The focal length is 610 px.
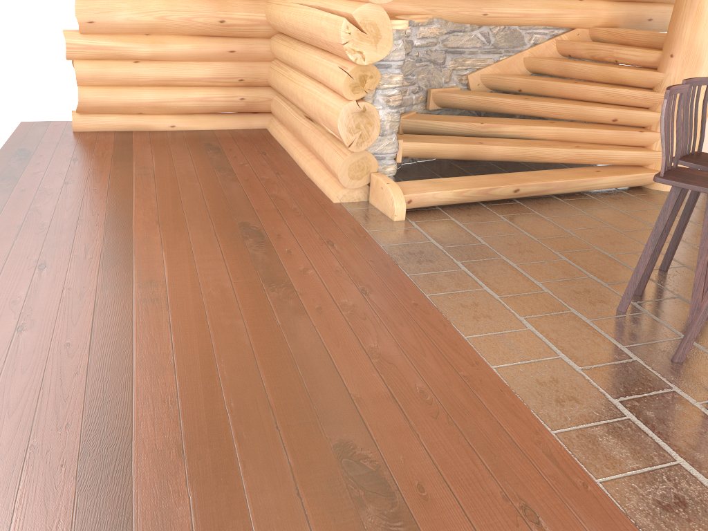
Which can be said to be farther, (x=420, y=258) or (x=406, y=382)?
(x=420, y=258)

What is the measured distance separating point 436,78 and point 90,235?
389cm

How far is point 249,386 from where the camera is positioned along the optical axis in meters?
2.88

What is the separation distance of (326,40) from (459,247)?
211cm

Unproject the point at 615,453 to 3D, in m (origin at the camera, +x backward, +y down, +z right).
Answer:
(-2.58, 0.79, 1.10)

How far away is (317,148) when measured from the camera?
590 centimetres

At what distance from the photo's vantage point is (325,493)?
7.56 ft

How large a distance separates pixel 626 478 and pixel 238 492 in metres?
1.53

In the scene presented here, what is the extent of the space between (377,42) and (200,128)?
357cm

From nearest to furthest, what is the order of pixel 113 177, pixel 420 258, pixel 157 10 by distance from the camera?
pixel 420 258 → pixel 113 177 → pixel 157 10

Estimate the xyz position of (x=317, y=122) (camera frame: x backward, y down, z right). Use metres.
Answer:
(-6.29, -1.46, -0.38)

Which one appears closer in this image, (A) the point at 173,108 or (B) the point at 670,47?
(B) the point at 670,47

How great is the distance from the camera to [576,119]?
6284mm

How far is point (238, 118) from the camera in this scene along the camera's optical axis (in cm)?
788

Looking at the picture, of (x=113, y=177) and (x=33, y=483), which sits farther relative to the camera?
(x=113, y=177)

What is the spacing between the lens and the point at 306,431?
2618 mm

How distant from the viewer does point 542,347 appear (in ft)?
10.9

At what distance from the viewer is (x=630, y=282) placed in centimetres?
368

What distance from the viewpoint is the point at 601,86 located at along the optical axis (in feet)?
20.3

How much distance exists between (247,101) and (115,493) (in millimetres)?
6242

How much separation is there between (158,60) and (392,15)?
3.19 metres

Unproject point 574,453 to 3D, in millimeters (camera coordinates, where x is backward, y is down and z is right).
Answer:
(-2565, 788, 924)

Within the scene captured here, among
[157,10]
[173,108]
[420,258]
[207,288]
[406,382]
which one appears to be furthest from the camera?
[173,108]
